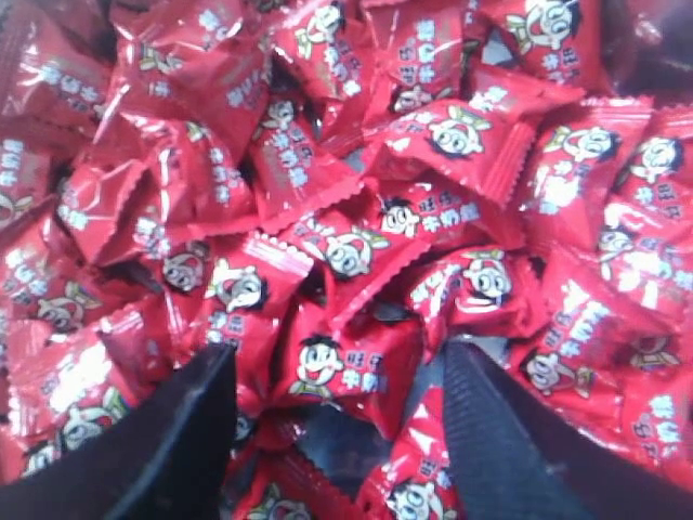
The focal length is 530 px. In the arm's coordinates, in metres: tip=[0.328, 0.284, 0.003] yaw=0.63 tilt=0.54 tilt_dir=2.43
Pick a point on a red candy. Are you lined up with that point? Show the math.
Red candy: pixel (586, 143)
Spot straight below the gripper: (344, 377)
Offset right in the picture ≈ 0.057 m
Offset up in the picture ≈ 0.056 m
Picture right, in the arm's axes = (cos(yaw), sin(yaw)) = (cos(0.63), sin(0.63)) = (0.808, 0.589)
Picture up, in the arm's axes = (-sin(yaw), cos(yaw)) = (-0.589, 0.808)
Move = offset right · picture right + offset up · picture up = 0.057 · (0.808, 0.589) + 0.056 · (-0.589, 0.808) = (0.013, 0.079) m
New position = tip + move = (0.328, 0.284) + (0.013, 0.079) = (0.341, 0.363) m
Length of the move = √(0.013² + 0.079²) = 0.080 m
Lined up (within 0.02 m)? 0.080 ≥ 0.02, so no
